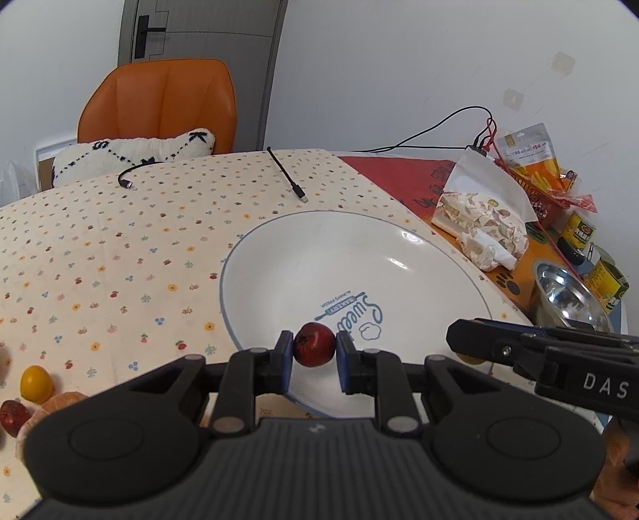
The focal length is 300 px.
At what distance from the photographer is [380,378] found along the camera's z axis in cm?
8.4

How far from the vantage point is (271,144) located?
66.03 inches

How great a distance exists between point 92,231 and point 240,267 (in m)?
0.199

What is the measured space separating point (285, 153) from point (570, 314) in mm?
513

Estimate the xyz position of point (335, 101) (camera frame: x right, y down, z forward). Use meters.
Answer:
(0.084, -0.719, 1.154)

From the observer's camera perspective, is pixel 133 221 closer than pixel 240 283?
No

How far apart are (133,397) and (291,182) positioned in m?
0.339

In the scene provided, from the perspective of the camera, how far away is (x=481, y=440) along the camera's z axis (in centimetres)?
4.8

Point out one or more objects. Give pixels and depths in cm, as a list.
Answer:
- small red fruit (314, 350): 14.6 cm
- white plate (304, 260): 26.0 cm
- bench (100, 248): 23.8 cm

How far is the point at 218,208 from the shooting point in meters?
0.325

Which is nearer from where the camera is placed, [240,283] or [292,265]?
[240,283]

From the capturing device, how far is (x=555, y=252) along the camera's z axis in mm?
456

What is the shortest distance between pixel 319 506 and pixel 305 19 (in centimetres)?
170.1

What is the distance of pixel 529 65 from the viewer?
49.3 cm

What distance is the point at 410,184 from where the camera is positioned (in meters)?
0.513

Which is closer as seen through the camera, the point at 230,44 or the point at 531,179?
the point at 531,179

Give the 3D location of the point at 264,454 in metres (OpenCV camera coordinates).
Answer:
(-0.010, 0.037, 0.050)

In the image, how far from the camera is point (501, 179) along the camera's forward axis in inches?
12.61
